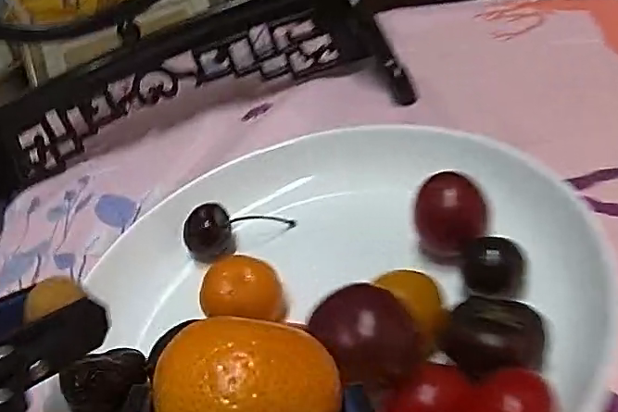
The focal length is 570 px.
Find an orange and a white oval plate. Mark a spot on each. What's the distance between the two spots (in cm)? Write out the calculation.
Orange: at (247, 398), depth ≈ 10.8 cm
White oval plate: at (345, 185), depth ≈ 32.4 cm
Offset across the image ≈ 8.7 cm
Depth offset = 32.4 − 10.8 = 21.6 cm
Total distance = √(offset across the image² + depth offset²) = √(8.7² + 21.6²) = 23.3 cm
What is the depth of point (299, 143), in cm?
33.7
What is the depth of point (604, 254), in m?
0.197
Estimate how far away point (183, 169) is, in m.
0.436
